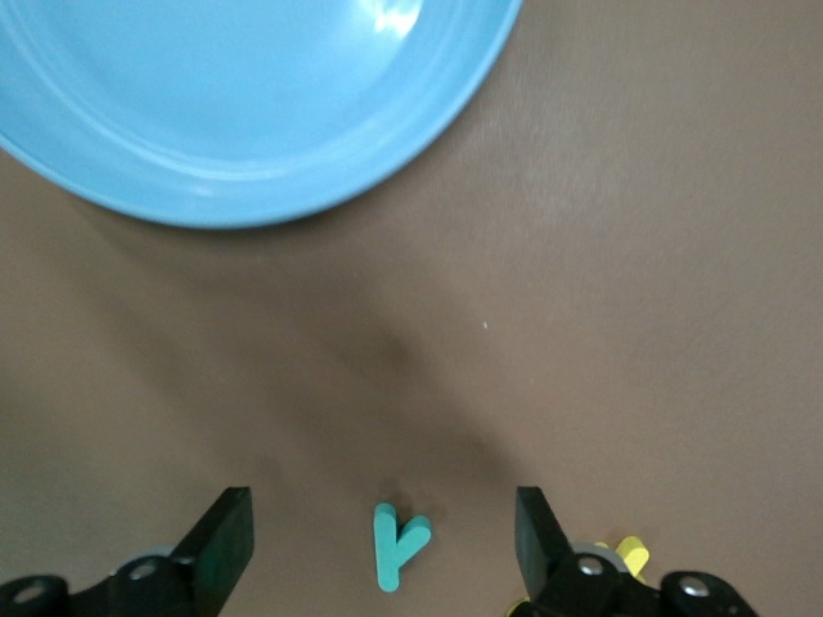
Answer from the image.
Q: Quick one: depth of the blue plate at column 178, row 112? Answer in a sentence.
A: The scene depth at the blue plate is 0.168 m.
Q: What is the lateral distance, with direction, from the gripper tips to the blue plate? Answer in a sentence.
A: Taken left-right from the claw, the blue plate is located 0.070 m to the left.
Q: How far is the blue plate from the tool's pointing line, up or down, in the wrist camera image? Answer in a sentence.
A: In the gripper frame, the vertical correction needed to align with the blue plate is 0.130 m up.
